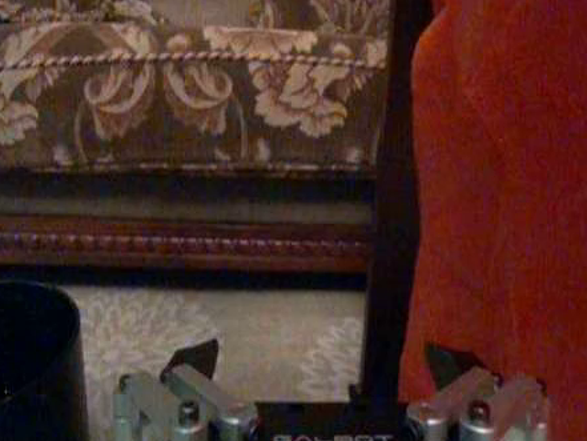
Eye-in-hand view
[INFO] depth order point (318, 325) vs point (349, 277) - farther: Point (349, 277)
[INFO] point-to-point distance point (388, 185)–point (191, 301): 61.0 cm
[INFO] d(point (55, 180), point (61, 165)): 10.6 cm
[INFO] point (388, 185) distance from lens: 60.8 cm
[INFO] measured depth of point (55, 180): 94.2 cm
[INFO] point (191, 301) z-depth: 104.8 cm
